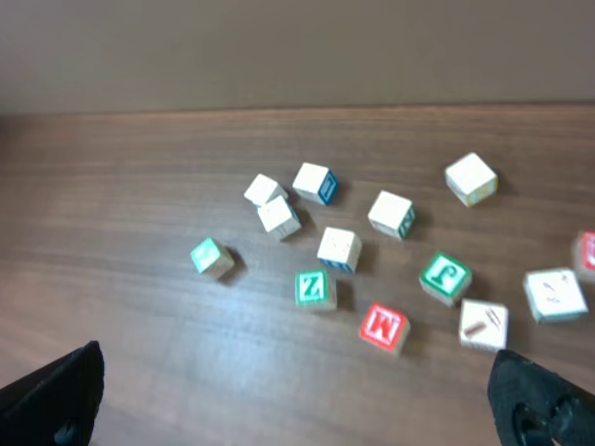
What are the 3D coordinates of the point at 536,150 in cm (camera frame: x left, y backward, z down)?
(-21.7, -36.3, -6.6)

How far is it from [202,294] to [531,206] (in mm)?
330

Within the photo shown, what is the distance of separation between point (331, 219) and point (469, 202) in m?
0.131

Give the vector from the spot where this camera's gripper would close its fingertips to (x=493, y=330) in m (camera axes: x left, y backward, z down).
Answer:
(-0.143, -0.197, 0.043)

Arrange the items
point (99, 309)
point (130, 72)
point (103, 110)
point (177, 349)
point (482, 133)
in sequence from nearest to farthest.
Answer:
1. point (482, 133)
2. point (177, 349)
3. point (99, 309)
4. point (130, 72)
5. point (103, 110)

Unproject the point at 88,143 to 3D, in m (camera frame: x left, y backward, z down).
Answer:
(0.331, -0.631, -0.126)

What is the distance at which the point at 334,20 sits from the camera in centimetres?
35.6

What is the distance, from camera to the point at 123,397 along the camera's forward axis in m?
0.421

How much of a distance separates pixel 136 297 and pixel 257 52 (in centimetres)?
30.7

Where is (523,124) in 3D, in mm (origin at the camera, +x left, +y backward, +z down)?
(-213, -377, -93)

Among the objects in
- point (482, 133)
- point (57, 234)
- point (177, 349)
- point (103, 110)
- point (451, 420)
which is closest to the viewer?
point (451, 420)

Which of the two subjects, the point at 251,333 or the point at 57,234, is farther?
the point at 57,234

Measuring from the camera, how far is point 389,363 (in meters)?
0.338

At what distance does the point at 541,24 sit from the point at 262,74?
0.272m

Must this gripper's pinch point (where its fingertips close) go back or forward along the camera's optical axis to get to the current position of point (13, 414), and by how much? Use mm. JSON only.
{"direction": "back", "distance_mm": 29}

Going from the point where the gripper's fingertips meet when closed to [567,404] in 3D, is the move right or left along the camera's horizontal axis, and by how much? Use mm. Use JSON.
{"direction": "right", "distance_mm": 47}

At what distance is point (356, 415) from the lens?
33.1 cm

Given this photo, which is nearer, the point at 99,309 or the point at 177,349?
the point at 177,349

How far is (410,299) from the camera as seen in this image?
0.353 meters

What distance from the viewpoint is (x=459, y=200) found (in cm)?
37.2

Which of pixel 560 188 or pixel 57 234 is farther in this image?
pixel 57 234

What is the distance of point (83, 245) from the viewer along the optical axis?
0.540 metres

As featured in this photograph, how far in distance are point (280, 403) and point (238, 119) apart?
34.4 cm

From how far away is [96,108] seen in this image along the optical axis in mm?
644

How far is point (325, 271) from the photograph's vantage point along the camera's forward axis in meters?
0.360

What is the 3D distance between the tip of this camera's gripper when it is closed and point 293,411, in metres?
0.287

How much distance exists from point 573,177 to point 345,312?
0.229 meters
